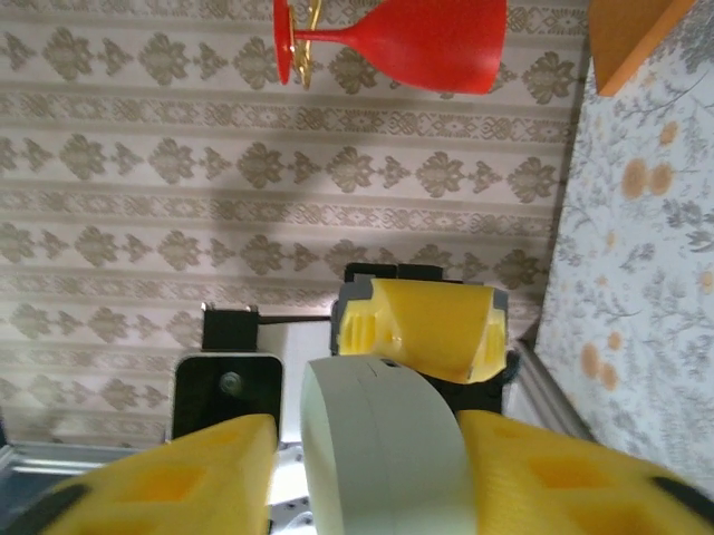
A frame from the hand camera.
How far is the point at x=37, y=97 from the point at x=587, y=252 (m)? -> The distance from the point at x=37, y=97 to the point at x=587, y=252 is 0.789 m.
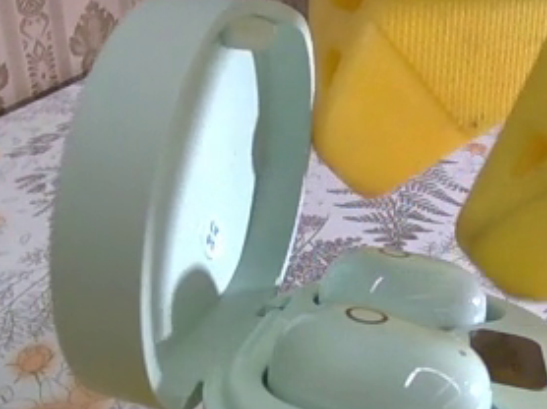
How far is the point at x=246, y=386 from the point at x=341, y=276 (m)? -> The distance from the point at x=246, y=386 to the point at x=341, y=276 is 0.024 m.
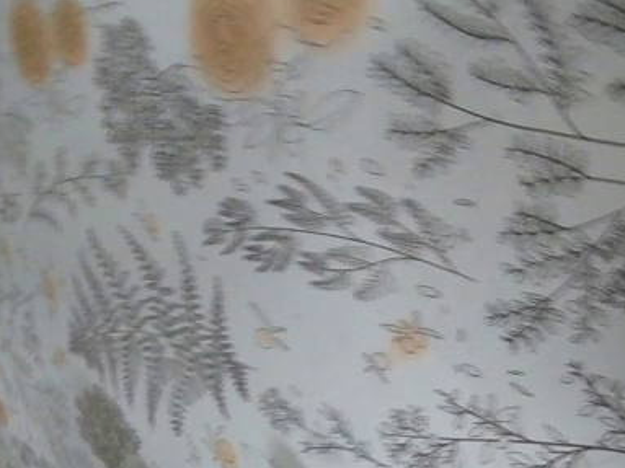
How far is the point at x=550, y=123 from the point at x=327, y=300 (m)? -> The distance from the point at x=550, y=123 to the point at x=327, y=300 is 0.089 m.
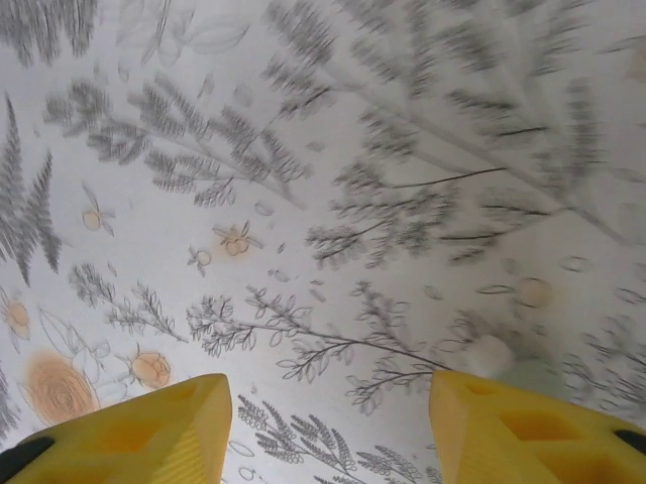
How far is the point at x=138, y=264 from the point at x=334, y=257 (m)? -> The distance from the point at x=138, y=264 to the point at x=334, y=257 is 0.080 m.
